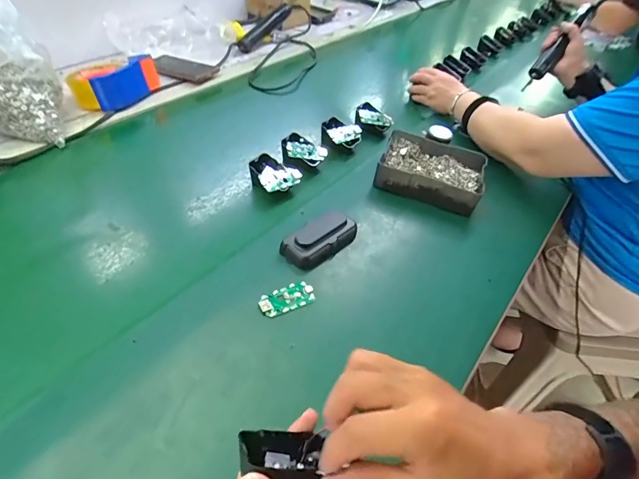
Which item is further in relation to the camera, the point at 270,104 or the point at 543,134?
the point at 270,104

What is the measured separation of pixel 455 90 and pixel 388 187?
0.324 meters

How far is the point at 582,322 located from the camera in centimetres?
72.6

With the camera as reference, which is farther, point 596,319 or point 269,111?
point 269,111

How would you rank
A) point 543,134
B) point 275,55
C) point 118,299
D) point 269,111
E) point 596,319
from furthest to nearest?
point 275,55 > point 269,111 > point 118,299 > point 596,319 > point 543,134

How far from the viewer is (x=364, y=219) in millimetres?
554

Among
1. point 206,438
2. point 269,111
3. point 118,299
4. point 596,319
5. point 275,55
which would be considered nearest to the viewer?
point 206,438

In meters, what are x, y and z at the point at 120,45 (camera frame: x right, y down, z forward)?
(-0.456, -0.446, 0.892)

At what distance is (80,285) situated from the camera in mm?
772

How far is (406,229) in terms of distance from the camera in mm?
569

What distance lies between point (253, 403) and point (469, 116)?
2.010 ft

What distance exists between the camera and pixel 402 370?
0.793 ft

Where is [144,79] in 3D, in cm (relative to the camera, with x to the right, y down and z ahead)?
(-34.2, -31.2, 75.8)

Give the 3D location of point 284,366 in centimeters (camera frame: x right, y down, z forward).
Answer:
(-3.7, 13.4, 40.6)

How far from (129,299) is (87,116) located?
0.380 meters

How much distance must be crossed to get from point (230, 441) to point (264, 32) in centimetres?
97.5

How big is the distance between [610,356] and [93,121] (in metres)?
1.071

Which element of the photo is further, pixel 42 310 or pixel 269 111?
pixel 269 111

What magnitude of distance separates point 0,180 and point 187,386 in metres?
0.521

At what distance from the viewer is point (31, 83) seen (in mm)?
627

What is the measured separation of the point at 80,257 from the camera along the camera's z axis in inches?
30.22

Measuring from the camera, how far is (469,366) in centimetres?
51.0

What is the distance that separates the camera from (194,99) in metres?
0.837
